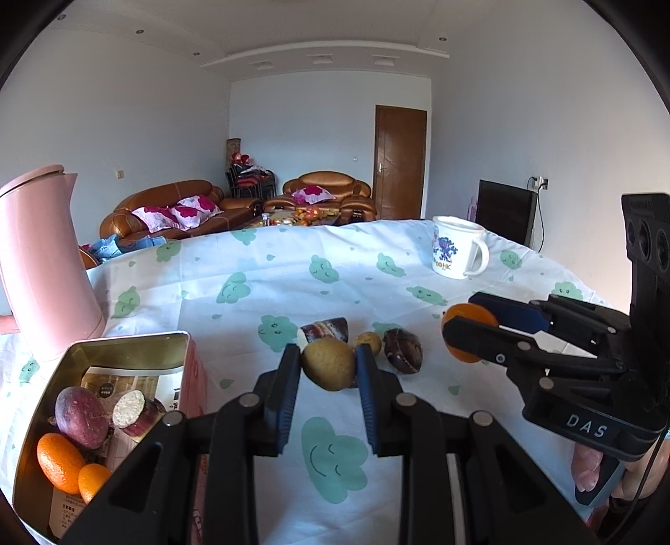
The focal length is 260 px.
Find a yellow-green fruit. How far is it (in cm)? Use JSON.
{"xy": [329, 364], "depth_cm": 10.9}
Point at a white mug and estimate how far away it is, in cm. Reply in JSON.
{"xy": [457, 241], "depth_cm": 38.6}
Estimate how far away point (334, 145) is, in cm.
381.0
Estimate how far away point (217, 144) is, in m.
3.561
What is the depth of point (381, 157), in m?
3.849
